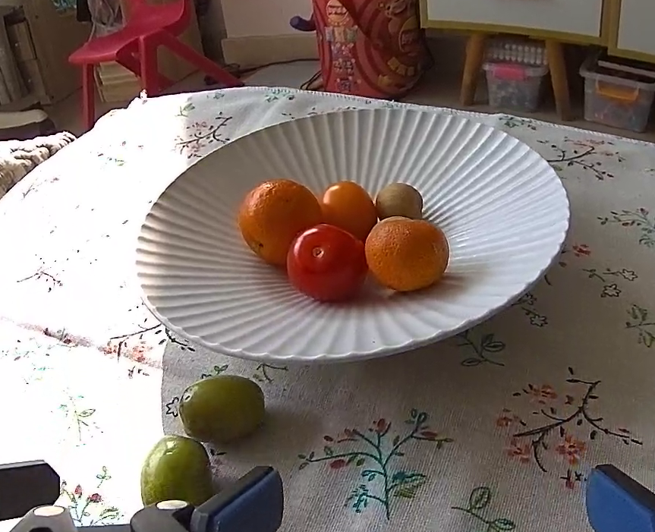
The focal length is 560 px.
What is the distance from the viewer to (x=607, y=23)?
894 mm

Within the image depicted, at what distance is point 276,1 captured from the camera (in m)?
1.525

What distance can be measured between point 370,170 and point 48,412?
0.707 ft

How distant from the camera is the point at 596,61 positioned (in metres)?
0.992

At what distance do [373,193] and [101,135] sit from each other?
0.283 metres

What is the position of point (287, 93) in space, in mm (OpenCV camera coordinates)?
(-37, -145, 462)

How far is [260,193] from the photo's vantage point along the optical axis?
264mm

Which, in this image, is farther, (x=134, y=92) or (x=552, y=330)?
(x=134, y=92)

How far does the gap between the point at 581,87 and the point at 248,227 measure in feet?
3.371

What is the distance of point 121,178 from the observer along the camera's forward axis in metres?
0.410

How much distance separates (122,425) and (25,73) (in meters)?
2.052

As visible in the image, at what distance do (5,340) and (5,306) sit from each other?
0.031 meters

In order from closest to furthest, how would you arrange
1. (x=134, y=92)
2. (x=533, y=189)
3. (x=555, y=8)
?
(x=533, y=189), (x=555, y=8), (x=134, y=92)

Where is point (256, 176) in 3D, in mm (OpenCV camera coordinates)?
(-41, -51, 321)

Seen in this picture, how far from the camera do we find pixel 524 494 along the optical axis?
0.566 ft

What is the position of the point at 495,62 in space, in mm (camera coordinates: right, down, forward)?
(335, -437, 1101)

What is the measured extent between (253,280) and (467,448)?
0.128 meters

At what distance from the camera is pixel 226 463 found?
207 millimetres

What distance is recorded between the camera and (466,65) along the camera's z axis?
44.60 inches

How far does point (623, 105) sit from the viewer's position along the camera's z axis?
1.005 m

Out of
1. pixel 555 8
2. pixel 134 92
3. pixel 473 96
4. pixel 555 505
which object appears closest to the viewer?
pixel 555 505

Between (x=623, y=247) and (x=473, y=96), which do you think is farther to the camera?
(x=473, y=96)

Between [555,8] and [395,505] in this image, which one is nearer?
[395,505]
